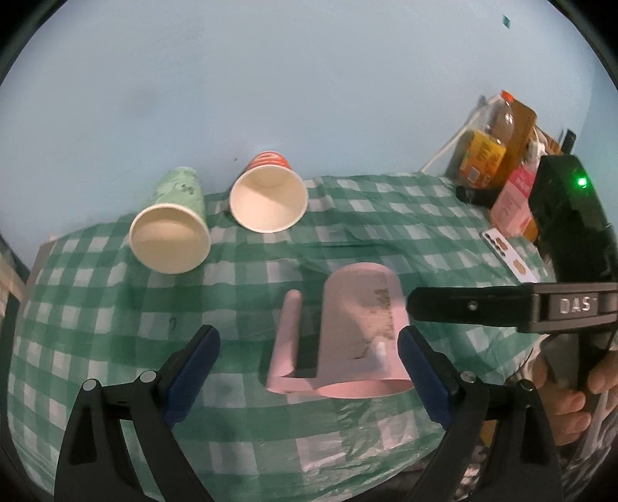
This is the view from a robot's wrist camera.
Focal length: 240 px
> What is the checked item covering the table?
It is a green and white checked tablecloth.
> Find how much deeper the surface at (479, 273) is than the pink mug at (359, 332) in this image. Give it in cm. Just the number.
13.6
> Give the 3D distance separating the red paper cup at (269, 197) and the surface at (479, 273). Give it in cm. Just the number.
32.1
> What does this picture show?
A hand-held gripper with two dark fingers reaches over a table with a checked cloth, where two cups and a pink holder-like object lie, with bottles and other items at the back right.
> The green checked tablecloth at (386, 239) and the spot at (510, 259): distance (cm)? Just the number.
25.4
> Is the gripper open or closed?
It is open.
